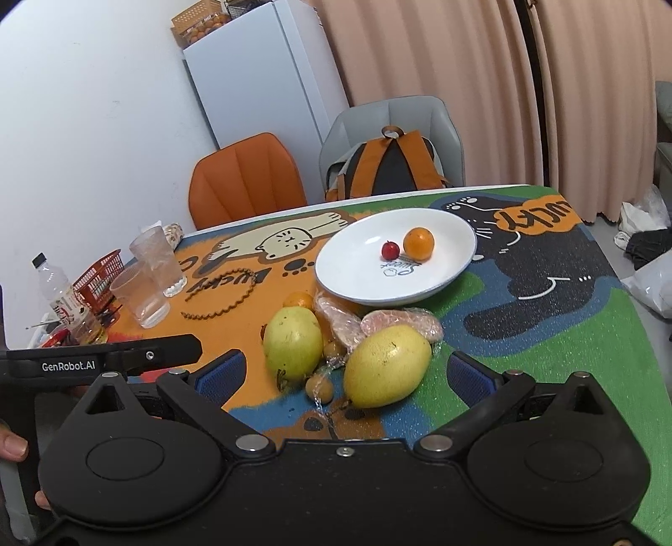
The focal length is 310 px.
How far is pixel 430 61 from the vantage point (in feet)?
4.004

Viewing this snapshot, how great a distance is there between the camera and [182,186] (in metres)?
1.125

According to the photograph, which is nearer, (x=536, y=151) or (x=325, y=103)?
(x=325, y=103)

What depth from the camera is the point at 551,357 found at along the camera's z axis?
0.238 m

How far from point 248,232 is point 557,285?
2.015 ft

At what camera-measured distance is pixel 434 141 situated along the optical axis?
2.701 feet

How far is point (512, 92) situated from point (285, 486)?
5.541 ft

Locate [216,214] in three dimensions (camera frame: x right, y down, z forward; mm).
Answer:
(-526, -256, 1201)

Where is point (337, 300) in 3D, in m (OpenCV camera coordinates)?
(-0.008, 0.027, 0.357)

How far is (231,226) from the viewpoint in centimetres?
76.8

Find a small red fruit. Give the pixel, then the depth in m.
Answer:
(389, 250), 0.419 m

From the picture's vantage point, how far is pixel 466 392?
0.359 ft

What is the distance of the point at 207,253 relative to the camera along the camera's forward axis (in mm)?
663

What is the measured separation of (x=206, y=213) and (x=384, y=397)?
117.4 cm

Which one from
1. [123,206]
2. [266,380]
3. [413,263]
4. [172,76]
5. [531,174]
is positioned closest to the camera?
[266,380]

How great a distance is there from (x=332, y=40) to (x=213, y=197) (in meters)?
0.993

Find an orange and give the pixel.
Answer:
[418,242]

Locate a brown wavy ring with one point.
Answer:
[219, 298]

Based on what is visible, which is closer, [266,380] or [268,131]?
[266,380]

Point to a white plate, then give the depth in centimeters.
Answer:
(349,269), 42.2 centimeters

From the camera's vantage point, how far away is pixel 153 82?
0.914m

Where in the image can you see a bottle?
(63, 298)
